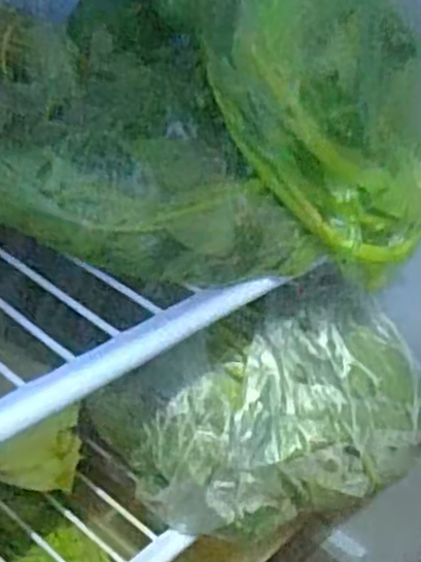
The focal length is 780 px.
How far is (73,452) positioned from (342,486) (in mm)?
161

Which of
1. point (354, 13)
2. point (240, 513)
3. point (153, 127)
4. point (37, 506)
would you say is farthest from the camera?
point (37, 506)

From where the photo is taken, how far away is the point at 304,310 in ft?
1.442

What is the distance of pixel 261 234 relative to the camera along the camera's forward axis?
1.164 feet

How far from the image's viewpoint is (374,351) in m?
0.439

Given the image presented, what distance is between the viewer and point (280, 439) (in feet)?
1.383

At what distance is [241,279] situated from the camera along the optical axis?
0.366 meters

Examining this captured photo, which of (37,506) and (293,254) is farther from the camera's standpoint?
(37,506)

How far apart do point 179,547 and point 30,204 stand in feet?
0.721

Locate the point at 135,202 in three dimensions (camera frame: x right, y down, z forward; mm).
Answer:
(-33, -34, 347)

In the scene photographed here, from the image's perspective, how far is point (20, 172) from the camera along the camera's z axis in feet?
1.165

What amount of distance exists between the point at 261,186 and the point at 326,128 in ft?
0.149

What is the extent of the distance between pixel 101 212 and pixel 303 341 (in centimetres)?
14.6

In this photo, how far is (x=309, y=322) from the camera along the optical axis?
0.435 m

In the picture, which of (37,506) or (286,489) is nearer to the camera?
(286,489)

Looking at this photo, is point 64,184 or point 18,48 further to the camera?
point 18,48

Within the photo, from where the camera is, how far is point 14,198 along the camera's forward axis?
0.352 meters

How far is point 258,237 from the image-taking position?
355mm

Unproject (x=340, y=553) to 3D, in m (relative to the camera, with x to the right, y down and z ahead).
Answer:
(0.109, 0.227, 0.635)

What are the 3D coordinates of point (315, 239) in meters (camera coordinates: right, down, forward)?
(0.048, -0.019, 0.364)

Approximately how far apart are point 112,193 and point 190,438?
146mm

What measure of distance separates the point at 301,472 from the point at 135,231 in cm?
17.4

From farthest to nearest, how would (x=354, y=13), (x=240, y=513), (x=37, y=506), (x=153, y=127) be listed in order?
(x=37, y=506), (x=240, y=513), (x=153, y=127), (x=354, y=13)
